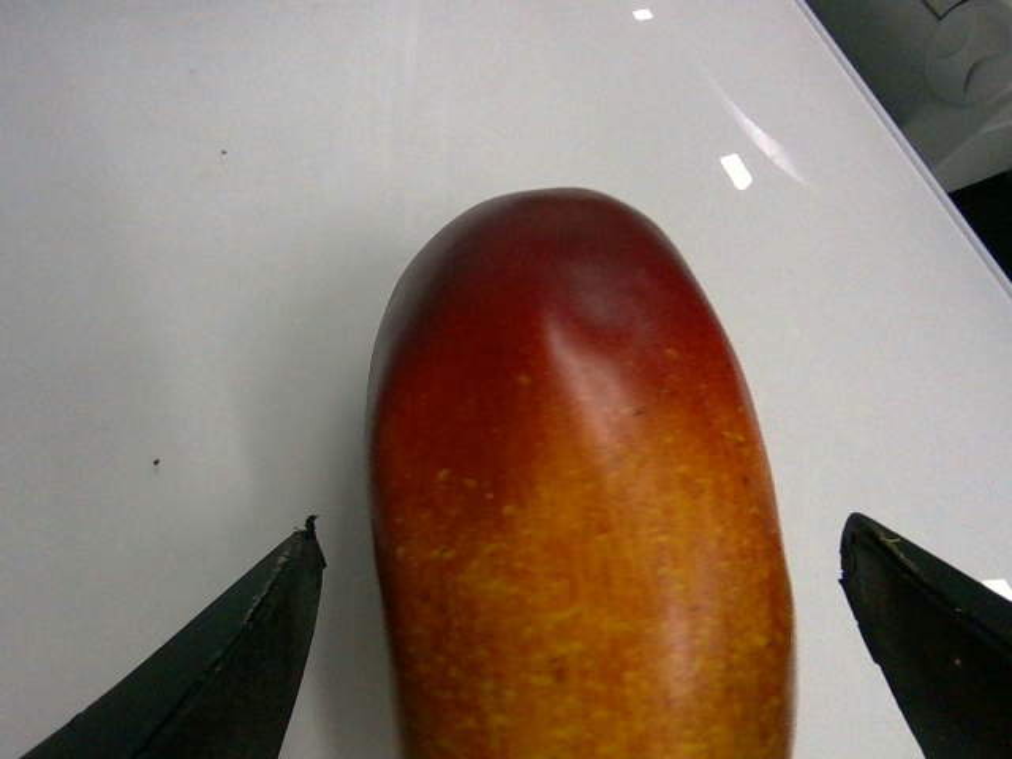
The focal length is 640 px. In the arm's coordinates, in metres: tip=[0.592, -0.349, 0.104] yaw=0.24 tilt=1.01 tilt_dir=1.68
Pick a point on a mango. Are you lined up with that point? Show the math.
Mango: at (585, 506)
Going straight down, the gripper lands at: (577, 536)
Offset right in the picture ≈ -0.007 m
Offset up in the picture ≈ -0.004 m
Picture right, in the arm's axes = (cos(yaw), sin(yaw)) = (cos(0.24), sin(0.24)) = (0.971, 0.238)
Picture up, in the arm's axes = (-sin(yaw), cos(yaw)) = (-0.238, 0.971)
Move = offset right × picture right + offset up × picture up = -0.007 × (0.971, 0.238) + (-0.004) × (-0.238, 0.971) = (-0.006, -0.006) m
Goal = tip + move = (0.592, -0.349) + (-0.006, -0.006) = (0.586, -0.355) m
Length of the move = √((-0.006)² + (-0.006)²) = 0.008 m
Lined up (within 0.02 m)? 0.008 < 0.02, so yes
